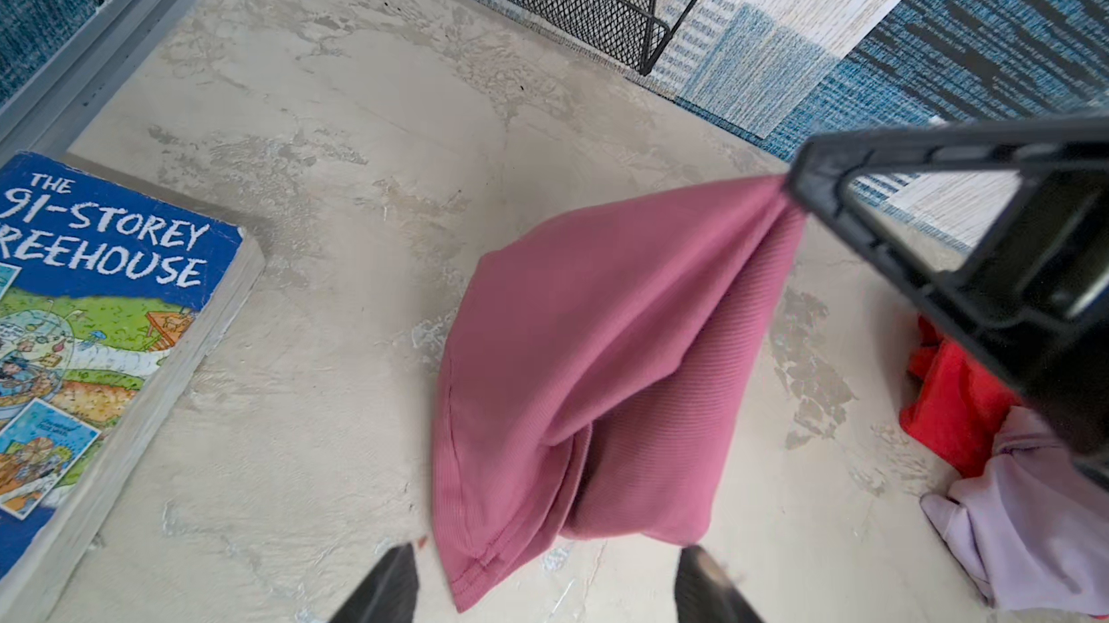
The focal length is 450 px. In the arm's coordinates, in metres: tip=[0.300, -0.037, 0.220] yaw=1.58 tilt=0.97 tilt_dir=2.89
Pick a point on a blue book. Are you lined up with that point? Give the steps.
Blue book: at (86, 285)
Spot straight below the gripper: (418, 562)
Error right in the image ≈ -0.186 m
Error up in the image ≈ 0.122 m
Image right, in the arm's axes = (cos(yaw), sin(yaw)) = (cos(1.58), sin(1.58)) = (-0.009, 1.000)
Image up, in the arm's axes = (-sin(yaw), cos(yaw)) = (-1.000, -0.009)
Move = error right × image right + error up × image up = -0.186 × (-0.009, 1.000) + 0.122 × (-1.000, -0.009) = (-0.120, -0.187) m
Goal = tip + move = (0.300, -0.037) + (-0.120, -0.187) = (0.180, -0.224) m
Length of the move = √((-0.120)² + (-0.187)²) = 0.222 m
Lined up (within 0.02 m)? 0.222 ≥ 0.02, so no
